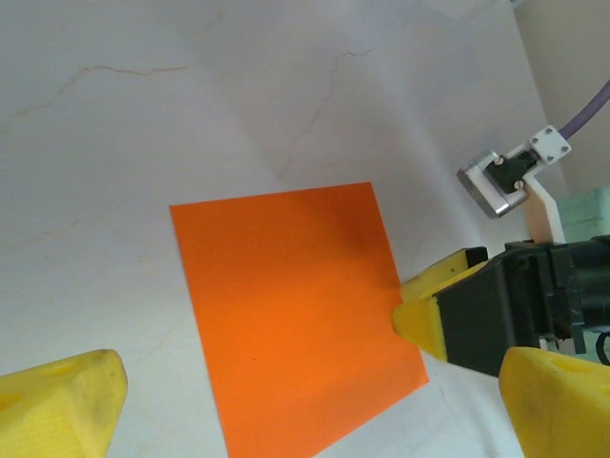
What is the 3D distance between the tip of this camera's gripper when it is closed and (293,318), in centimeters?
19.6

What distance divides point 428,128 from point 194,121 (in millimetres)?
283

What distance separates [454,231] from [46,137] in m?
0.386

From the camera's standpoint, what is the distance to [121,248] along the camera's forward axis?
0.232 metres

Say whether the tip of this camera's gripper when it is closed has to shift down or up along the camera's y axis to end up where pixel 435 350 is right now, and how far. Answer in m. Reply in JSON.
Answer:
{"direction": "down", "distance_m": 0.029}

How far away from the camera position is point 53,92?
230mm

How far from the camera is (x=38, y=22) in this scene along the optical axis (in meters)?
0.235

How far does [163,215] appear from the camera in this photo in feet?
0.821

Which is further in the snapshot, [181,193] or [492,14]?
[492,14]

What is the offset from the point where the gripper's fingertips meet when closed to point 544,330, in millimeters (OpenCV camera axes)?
(118, 16, 91)

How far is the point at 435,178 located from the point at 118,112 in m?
0.326

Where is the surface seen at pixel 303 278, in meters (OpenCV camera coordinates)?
(-0.002, 0.040, 0.300)

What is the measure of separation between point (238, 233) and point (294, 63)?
0.177 metres

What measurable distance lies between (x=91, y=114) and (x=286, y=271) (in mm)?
171

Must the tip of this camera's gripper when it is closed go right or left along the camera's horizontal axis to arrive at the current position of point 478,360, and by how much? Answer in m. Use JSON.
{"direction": "right", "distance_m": 0.086}

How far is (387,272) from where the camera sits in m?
0.352

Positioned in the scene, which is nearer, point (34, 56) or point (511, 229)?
point (34, 56)

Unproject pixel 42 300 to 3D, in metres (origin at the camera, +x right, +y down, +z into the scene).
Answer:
(-0.145, 0.039, 0.204)

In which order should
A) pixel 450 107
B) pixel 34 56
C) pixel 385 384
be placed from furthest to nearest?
pixel 450 107
pixel 385 384
pixel 34 56

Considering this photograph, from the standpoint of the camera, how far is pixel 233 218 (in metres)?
0.278

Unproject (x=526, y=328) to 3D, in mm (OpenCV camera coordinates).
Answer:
(110, 50, 185)

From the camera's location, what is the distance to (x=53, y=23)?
239mm

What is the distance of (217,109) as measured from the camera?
29.2cm

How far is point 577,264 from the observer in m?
0.214

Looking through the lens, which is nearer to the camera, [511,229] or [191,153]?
[191,153]

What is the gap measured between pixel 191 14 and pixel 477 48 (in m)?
0.457

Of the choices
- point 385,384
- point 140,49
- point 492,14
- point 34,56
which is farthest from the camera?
point 492,14
